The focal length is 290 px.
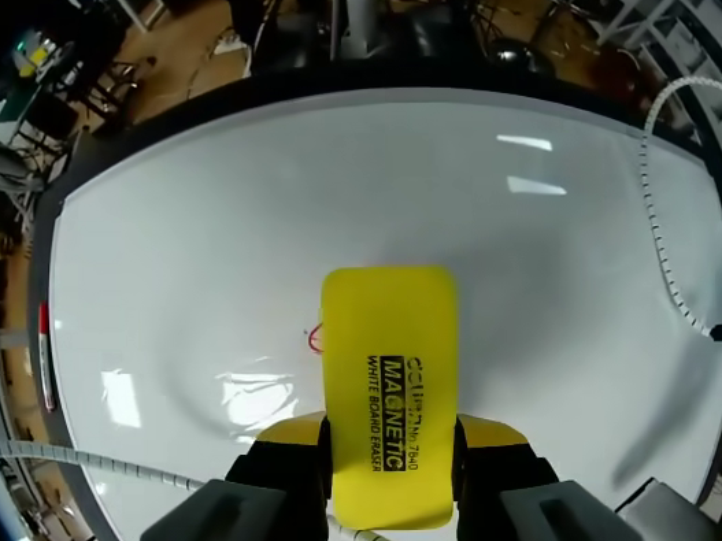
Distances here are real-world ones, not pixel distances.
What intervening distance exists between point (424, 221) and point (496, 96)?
0.12 m

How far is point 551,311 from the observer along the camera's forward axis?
15.2 centimetres

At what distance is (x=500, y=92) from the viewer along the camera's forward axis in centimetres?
17.5

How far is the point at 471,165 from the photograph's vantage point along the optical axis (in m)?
0.17

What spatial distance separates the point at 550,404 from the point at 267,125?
0.896 feet

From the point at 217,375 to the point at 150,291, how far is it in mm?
85

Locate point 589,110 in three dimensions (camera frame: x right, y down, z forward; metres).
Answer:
(0.200, -0.154, 0.170)

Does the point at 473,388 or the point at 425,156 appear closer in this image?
the point at 473,388

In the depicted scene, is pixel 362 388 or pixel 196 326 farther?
pixel 196 326

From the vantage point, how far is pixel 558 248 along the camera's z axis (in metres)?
0.16

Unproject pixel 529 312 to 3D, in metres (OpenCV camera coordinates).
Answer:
(0.102, 0.025, 0.153)

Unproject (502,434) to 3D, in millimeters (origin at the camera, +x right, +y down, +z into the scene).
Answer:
(44, 52, 72)

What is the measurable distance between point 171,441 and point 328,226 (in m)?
0.20

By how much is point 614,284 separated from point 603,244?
0.101 feet

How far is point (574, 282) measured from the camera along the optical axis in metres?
0.15

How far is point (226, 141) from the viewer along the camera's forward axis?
184mm

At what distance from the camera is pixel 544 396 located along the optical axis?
0.475 ft

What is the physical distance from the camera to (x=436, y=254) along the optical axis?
0.532ft

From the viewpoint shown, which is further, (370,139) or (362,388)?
(370,139)

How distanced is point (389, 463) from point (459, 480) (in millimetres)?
24

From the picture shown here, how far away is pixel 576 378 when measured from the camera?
0.14 metres
